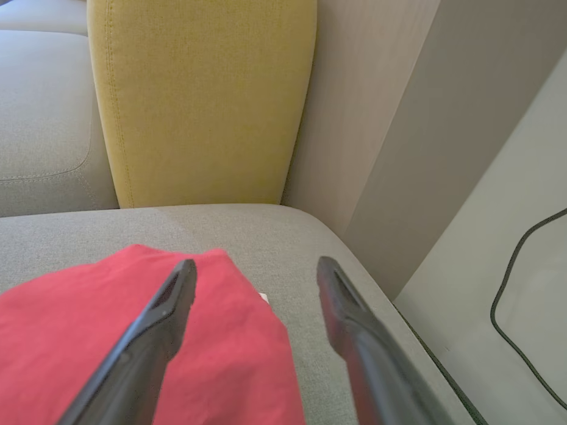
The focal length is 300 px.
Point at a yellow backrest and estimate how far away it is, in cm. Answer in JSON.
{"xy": [201, 61], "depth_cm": 37.8}
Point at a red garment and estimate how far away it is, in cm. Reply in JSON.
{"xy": [9, 364], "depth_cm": 15.4}
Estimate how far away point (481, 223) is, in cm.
48.8
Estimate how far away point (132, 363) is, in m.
0.069
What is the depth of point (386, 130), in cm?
35.9
